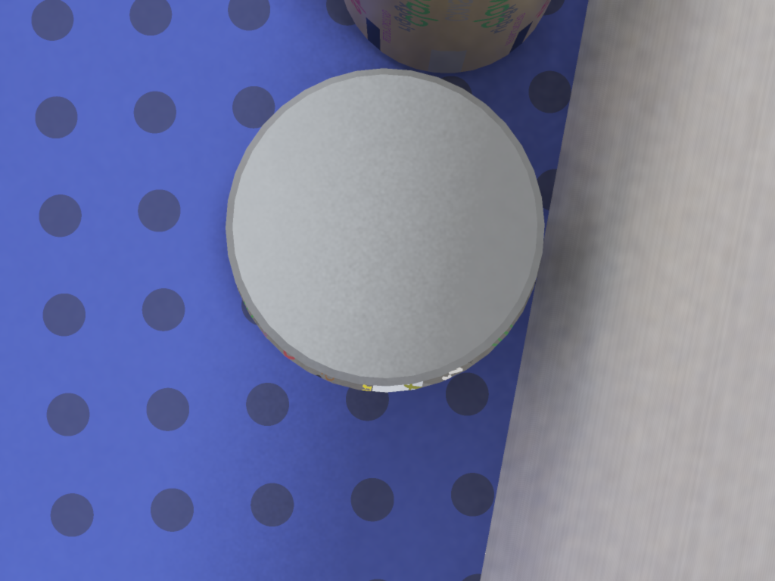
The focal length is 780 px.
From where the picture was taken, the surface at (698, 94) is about 5.6 inches away.
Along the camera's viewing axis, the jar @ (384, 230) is 6.9 inches out.
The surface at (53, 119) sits 10.7 inches from the camera.
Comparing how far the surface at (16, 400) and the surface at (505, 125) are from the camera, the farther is the surface at (16, 400).
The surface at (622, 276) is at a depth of 6.6 inches.
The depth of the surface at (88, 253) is 10.7 inches.
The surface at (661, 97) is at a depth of 6.5 inches.
